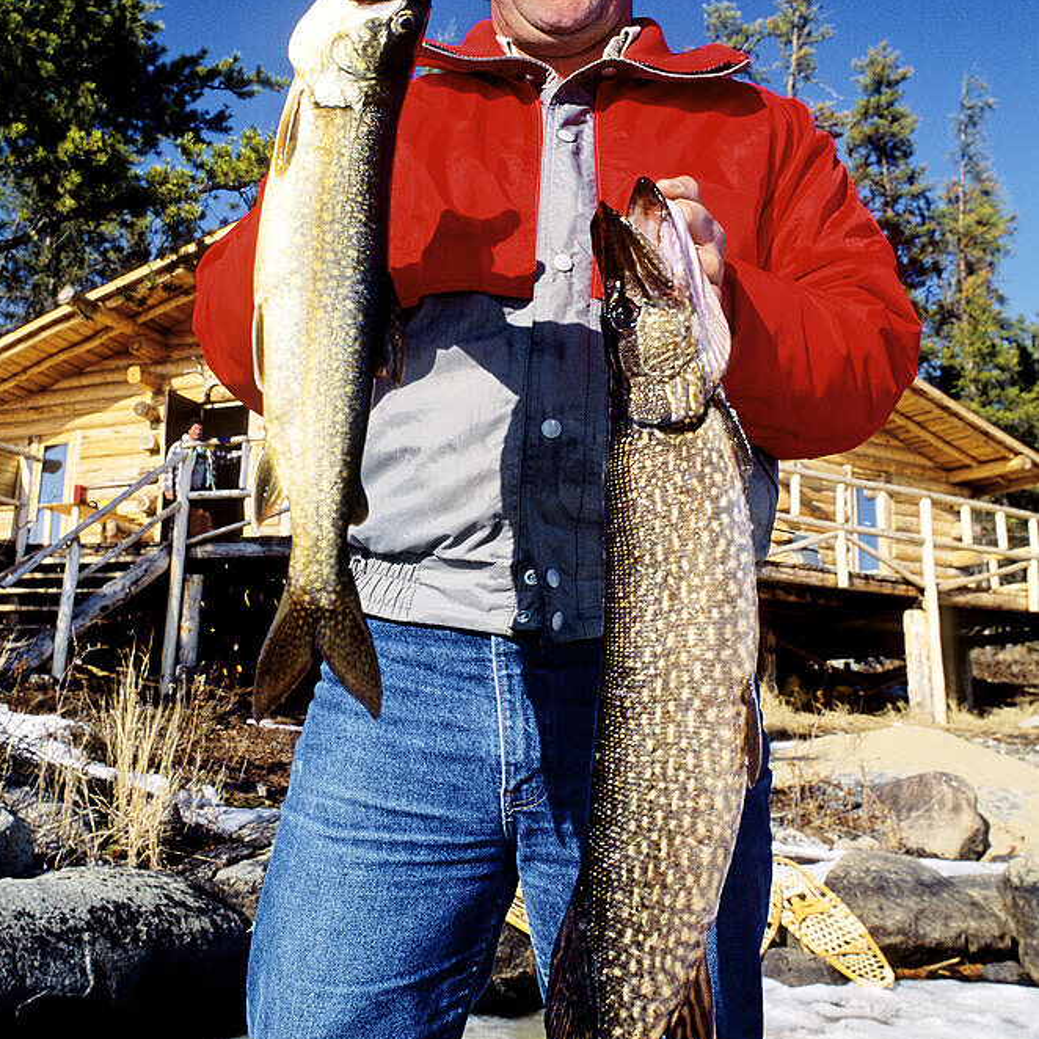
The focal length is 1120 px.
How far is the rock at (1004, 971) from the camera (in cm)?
728.7
